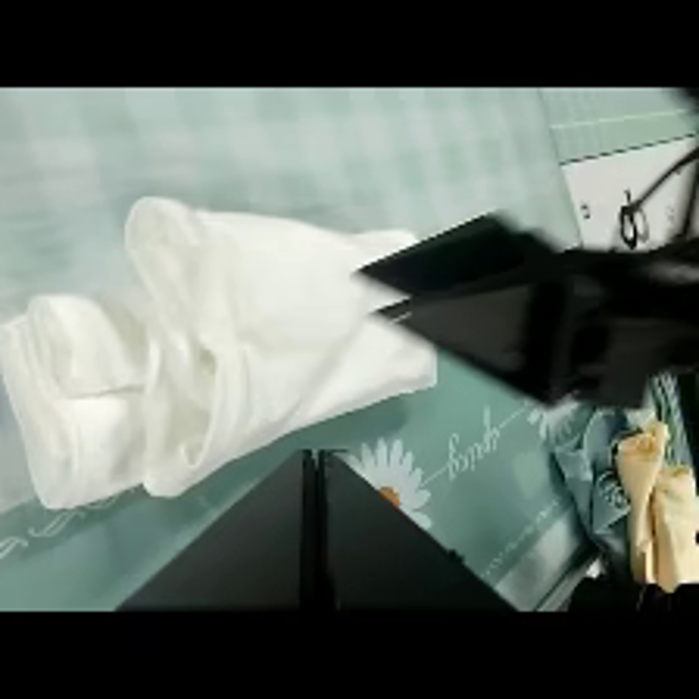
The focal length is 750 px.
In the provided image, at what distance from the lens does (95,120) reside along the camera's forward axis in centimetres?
47.2

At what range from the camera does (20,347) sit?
0.417 meters

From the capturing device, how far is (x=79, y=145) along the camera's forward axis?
18.17 inches

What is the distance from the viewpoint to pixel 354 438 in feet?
1.975

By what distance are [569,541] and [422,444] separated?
0.273 meters

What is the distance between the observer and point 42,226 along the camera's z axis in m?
0.437

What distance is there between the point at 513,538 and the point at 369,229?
341 millimetres

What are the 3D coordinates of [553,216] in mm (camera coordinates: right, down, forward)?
(277, -176, 910)

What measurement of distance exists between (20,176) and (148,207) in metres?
0.084

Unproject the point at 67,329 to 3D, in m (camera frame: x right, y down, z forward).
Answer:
(-0.151, -0.019, 0.438)

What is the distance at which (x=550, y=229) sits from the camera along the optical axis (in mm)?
896

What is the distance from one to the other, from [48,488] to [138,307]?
12.8 cm

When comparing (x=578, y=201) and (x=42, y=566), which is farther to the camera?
(x=578, y=201)

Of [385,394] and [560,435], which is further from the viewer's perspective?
[560,435]

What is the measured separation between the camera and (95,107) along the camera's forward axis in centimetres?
47.3

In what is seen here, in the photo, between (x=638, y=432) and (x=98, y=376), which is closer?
(x=98, y=376)

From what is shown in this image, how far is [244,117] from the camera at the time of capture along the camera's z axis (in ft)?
1.847

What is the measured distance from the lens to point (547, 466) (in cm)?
81.7

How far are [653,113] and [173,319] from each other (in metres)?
1.020

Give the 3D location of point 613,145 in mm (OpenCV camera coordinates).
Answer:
(409, -308, 1066)

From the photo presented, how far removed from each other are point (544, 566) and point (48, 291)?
580 mm

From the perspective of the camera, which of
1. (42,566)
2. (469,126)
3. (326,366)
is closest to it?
(42,566)

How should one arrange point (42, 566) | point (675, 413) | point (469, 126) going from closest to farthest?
1. point (42, 566)
2. point (469, 126)
3. point (675, 413)
